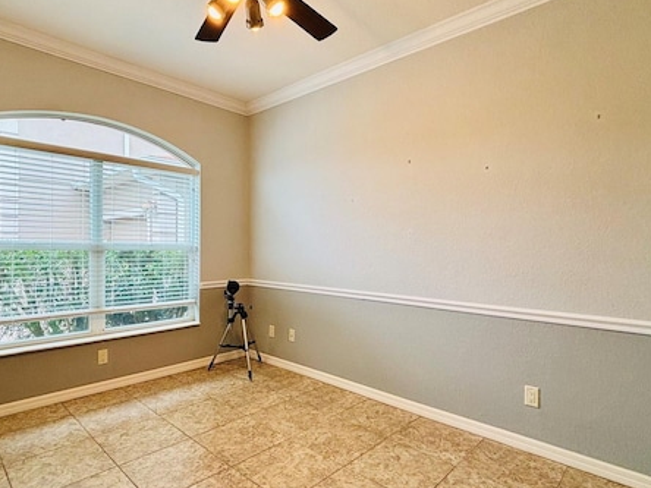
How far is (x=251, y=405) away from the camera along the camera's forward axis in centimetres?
290

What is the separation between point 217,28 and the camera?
2.07 metres

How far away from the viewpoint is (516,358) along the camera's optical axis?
2.43 metres

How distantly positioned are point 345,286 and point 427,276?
78 cm

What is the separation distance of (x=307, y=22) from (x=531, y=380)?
248 cm

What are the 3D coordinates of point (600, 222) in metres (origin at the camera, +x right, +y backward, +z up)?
(1.51, -2.17, 0.12)

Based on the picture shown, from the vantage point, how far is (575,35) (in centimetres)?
225

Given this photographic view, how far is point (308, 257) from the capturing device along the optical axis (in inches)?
142

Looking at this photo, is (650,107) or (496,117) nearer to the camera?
(650,107)

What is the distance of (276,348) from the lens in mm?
3887

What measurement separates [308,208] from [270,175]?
0.67m

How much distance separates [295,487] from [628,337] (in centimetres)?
193

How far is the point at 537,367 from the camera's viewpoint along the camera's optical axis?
235cm

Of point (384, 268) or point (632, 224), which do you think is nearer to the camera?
point (632, 224)

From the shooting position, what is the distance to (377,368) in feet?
10.1

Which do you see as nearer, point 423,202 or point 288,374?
point 423,202

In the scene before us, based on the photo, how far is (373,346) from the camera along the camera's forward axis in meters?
3.12

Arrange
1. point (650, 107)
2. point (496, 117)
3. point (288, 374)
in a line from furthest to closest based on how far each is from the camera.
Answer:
point (288, 374), point (496, 117), point (650, 107)

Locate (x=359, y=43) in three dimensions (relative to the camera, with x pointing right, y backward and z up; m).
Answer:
(0.25, -2.94, 1.54)

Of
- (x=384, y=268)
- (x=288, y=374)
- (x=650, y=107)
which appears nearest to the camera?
(x=650, y=107)

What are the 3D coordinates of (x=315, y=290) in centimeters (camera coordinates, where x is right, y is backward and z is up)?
(-10, -354, -44)

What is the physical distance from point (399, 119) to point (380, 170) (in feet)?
1.35

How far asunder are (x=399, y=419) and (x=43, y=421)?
8.28ft
